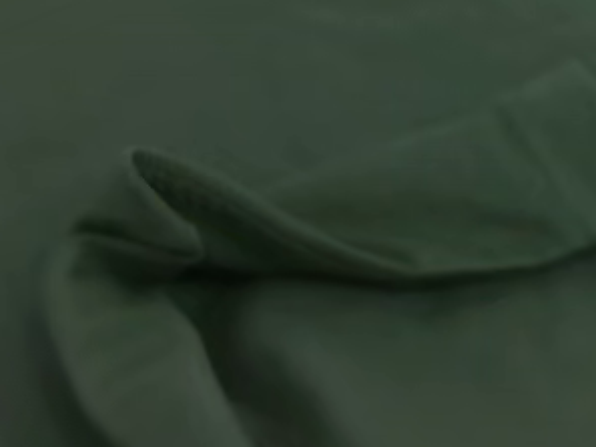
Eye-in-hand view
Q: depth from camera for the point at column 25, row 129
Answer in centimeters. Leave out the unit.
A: 34.6
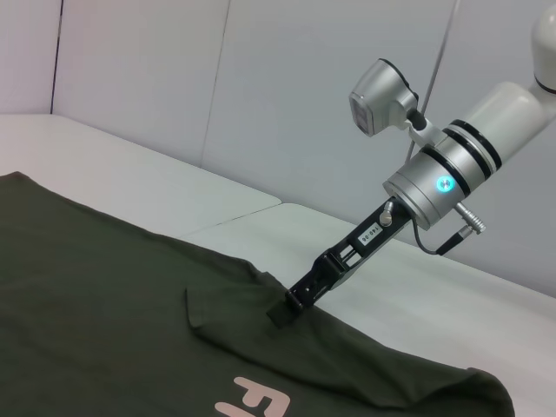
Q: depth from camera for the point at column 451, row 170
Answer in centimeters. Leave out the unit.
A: 44.9
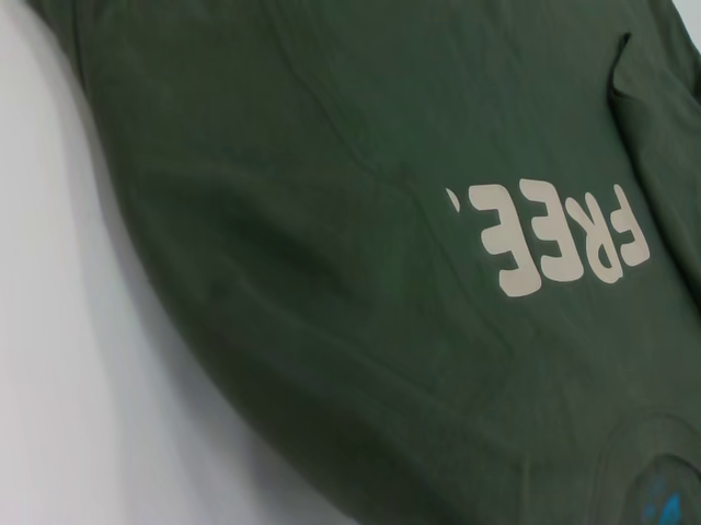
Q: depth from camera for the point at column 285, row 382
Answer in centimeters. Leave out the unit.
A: 19.7
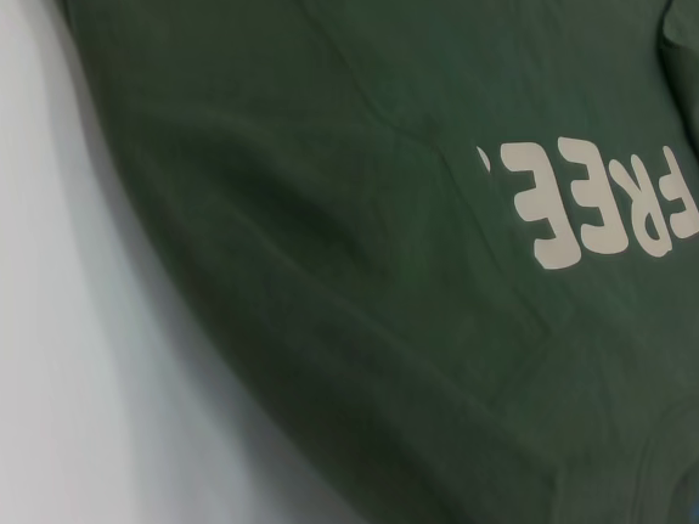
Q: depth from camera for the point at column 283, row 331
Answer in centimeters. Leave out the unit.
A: 19.2
